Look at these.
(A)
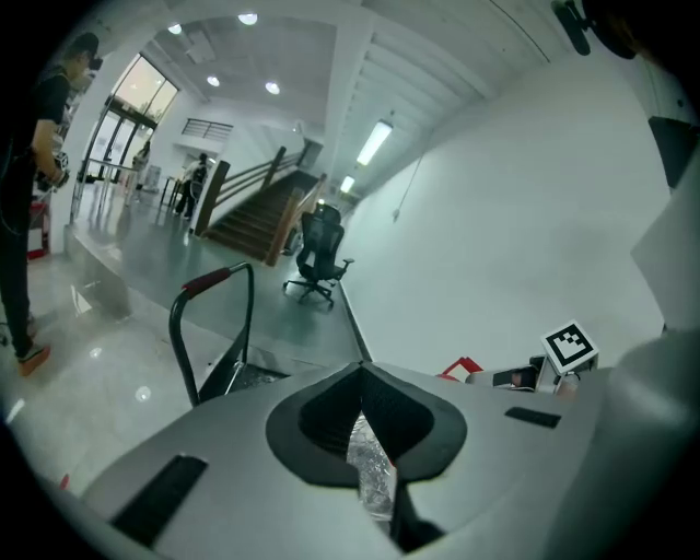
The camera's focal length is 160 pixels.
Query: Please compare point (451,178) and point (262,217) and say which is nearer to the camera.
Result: Point (451,178)
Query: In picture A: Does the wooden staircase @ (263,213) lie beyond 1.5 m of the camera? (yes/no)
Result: Yes
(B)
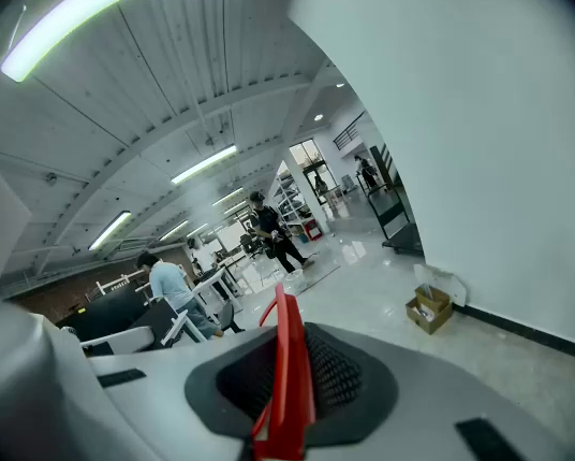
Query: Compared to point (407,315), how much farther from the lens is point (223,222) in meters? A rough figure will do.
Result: Around 4.1 m
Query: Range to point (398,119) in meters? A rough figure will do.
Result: Around 0.7 m
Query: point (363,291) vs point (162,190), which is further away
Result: Point (162,190)
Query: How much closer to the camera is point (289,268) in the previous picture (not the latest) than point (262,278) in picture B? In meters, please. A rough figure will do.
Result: 1.1 m
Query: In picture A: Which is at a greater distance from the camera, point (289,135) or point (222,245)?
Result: Point (289,135)
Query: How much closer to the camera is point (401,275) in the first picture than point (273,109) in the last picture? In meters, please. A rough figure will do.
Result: 1.5 m
